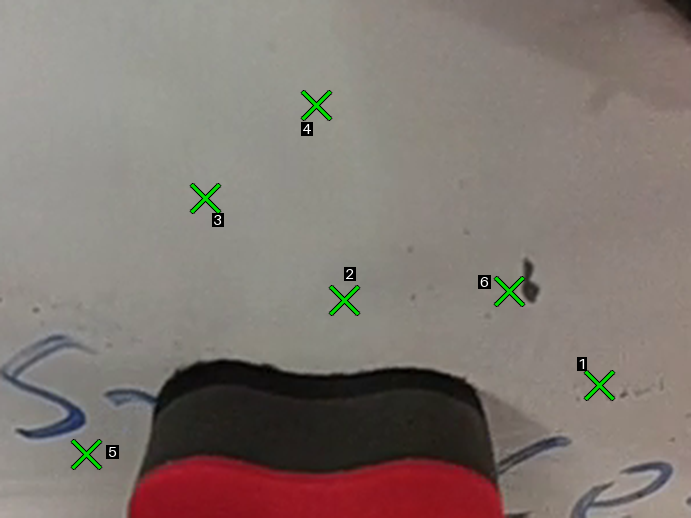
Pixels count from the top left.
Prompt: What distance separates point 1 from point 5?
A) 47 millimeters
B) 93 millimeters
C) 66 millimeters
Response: C

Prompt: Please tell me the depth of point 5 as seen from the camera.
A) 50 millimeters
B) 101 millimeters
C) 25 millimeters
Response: B

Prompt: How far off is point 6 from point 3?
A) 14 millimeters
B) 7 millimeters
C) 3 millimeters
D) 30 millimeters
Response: D

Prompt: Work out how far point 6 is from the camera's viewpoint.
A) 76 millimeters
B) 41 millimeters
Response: A

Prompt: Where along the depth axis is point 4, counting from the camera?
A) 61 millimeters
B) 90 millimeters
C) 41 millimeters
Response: A

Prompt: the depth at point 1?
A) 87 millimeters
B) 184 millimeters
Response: A

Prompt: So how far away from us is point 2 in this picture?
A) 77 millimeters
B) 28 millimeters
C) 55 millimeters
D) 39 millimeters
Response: A

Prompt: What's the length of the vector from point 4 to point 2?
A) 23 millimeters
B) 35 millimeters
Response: A

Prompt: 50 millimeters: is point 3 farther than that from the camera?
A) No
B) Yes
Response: B

